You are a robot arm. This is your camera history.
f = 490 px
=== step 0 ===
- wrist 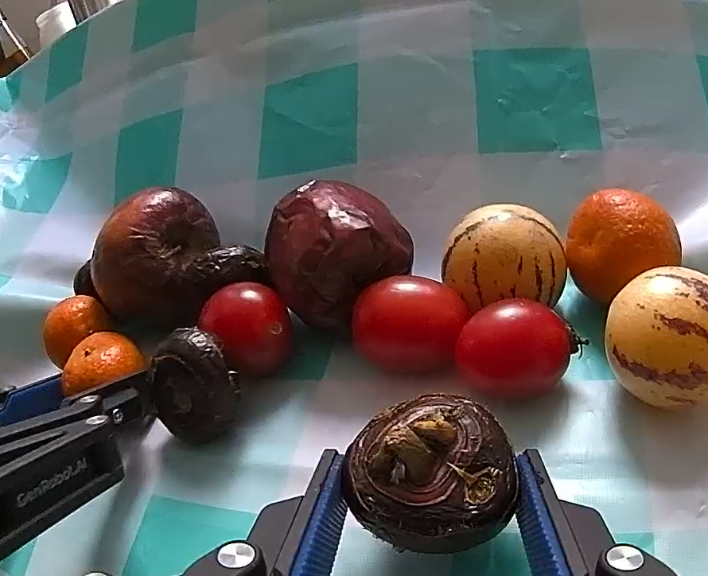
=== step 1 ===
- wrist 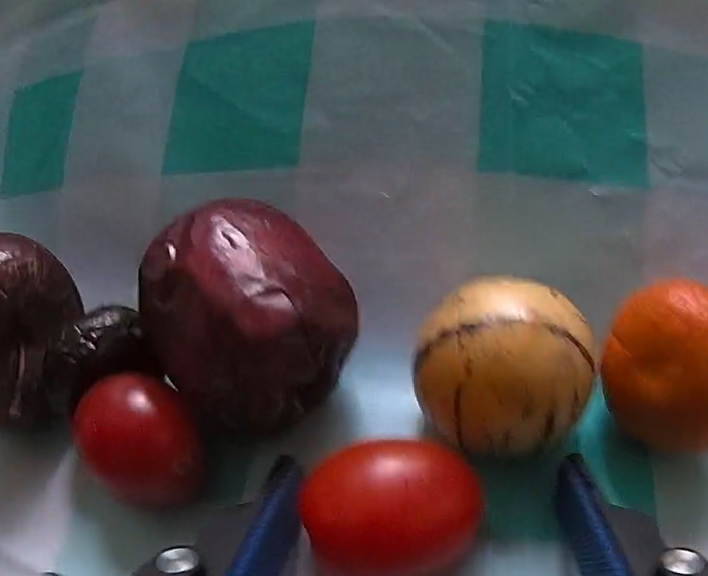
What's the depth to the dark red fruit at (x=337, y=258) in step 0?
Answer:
166 mm.
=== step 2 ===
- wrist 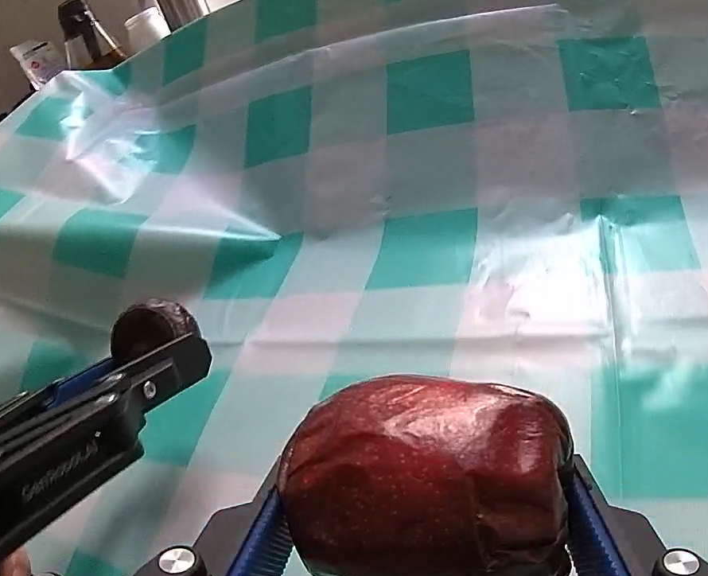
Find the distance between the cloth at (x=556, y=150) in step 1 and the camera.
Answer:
140 mm.
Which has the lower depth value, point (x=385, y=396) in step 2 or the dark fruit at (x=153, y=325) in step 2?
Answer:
Point (x=385, y=396) in step 2.
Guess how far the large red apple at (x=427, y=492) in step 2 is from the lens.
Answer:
76 mm.
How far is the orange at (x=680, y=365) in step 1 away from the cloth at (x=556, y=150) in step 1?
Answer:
78 mm.
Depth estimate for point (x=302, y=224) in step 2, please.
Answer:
321 mm.
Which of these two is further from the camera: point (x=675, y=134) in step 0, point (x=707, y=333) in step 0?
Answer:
Point (x=675, y=134) in step 0.
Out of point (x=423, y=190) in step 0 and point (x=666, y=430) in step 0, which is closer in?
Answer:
Point (x=666, y=430) in step 0.
